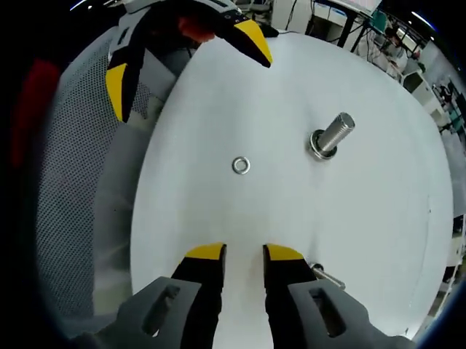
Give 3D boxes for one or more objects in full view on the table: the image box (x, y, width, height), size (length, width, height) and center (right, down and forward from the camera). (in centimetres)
- large metal bolt: [309, 113, 46, 47]; [3.3, 2.4, 6.5]; [9.4, -3.6, 13.1] cm

